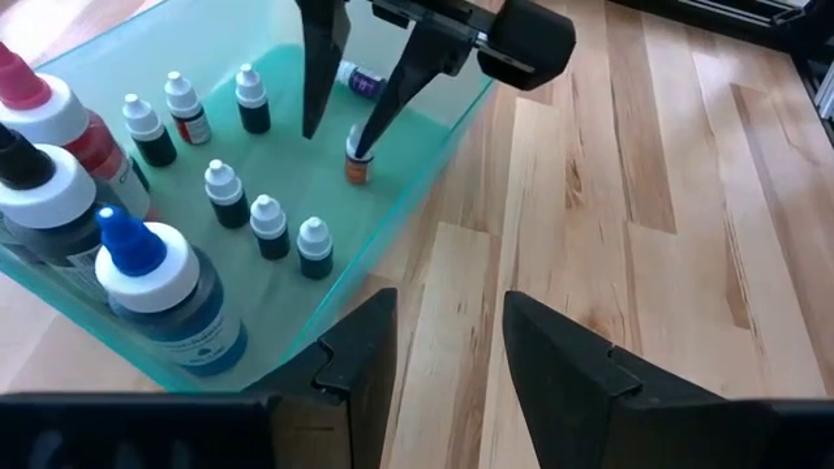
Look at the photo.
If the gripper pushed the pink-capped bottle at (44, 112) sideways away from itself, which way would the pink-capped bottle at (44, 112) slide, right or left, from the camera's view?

left

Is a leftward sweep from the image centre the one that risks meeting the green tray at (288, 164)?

yes

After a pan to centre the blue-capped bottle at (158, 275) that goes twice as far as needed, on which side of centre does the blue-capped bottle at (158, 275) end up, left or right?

right

